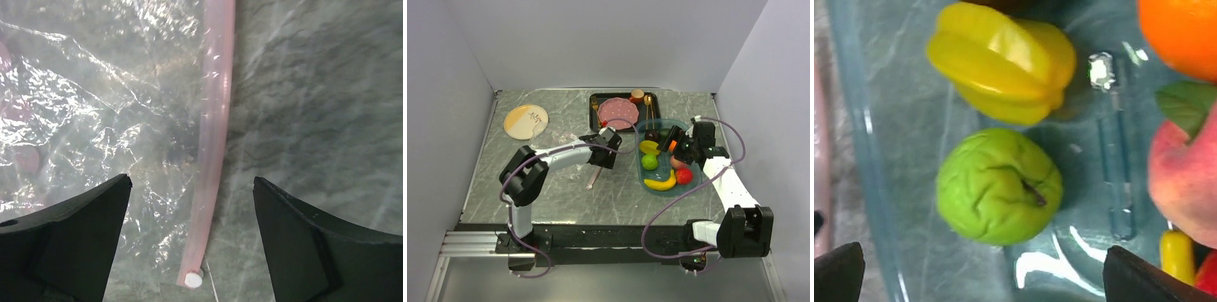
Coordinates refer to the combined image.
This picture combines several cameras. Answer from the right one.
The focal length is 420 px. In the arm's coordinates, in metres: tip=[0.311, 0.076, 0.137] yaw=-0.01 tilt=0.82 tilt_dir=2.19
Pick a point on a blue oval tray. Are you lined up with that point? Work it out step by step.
Blue oval tray: at (874, 194)
Going straight down, the gripper lands at: (1101, 192)
Error right in the picture ≈ -0.193 m
Error up in the picture ≈ -0.024 m
Picture right, in the arm's axes = (cos(yaw), sin(yaw)) = (cos(-0.01), sin(-0.01)) = (1.000, -0.010)
Picture up, in the arm's axes = (-sin(yaw), cos(yaw)) = (0.010, 1.000)
Move = error right × picture right + error up × picture up = -0.193 × (1.000, -0.010) + (-0.024) × (0.010, 1.000) = (-0.193, -0.022) m
Target = tip + move = (0.311, 0.076) + (-0.193, -0.022) = (0.118, 0.054) m
Length of the move = √((-0.193)² + (-0.022)²) = 0.194 m
Lined up (within 0.02 m)? 0.194 ≥ 0.02, so no
